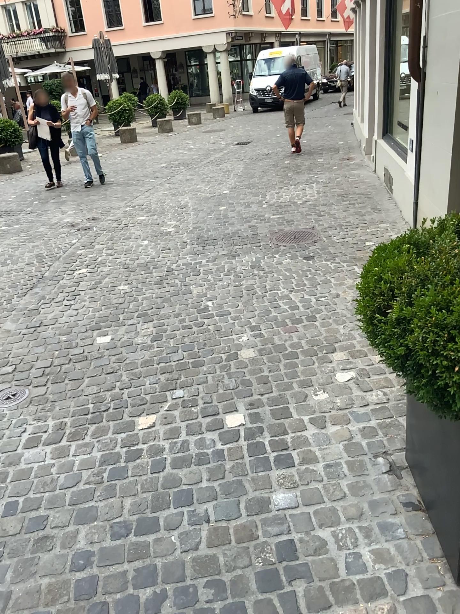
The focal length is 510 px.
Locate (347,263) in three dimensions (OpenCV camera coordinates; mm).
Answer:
(993, -305, 4305)

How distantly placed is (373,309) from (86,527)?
141cm

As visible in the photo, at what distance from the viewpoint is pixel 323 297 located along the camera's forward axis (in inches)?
149

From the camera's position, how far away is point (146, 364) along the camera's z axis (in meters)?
3.17

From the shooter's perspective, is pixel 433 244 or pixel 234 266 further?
pixel 234 266

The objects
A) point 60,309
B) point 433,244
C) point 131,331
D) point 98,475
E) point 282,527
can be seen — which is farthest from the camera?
point 60,309

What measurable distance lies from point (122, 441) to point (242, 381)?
0.74 m

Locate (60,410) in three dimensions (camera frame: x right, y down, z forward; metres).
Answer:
(-0.93, 0.60, 2.81)

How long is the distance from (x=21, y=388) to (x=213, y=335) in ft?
4.02

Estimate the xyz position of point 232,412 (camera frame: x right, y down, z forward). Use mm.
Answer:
(18, 570, 2609)

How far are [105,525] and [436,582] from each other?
121 cm

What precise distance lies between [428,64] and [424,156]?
70cm

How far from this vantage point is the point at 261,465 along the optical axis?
2234 mm

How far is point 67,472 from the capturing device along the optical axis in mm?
2328

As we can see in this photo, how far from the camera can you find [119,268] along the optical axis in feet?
16.1

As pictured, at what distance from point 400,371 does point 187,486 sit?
1.13 m

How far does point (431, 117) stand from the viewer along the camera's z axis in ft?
13.4

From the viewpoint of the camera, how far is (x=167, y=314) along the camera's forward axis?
12.6 ft

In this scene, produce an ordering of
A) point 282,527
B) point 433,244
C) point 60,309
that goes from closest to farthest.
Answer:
1. point 433,244
2. point 282,527
3. point 60,309

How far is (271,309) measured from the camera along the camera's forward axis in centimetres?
368

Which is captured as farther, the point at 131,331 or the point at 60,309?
the point at 60,309

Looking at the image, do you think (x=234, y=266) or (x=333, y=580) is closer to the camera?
(x=333, y=580)

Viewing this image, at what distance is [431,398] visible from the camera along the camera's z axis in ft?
4.71
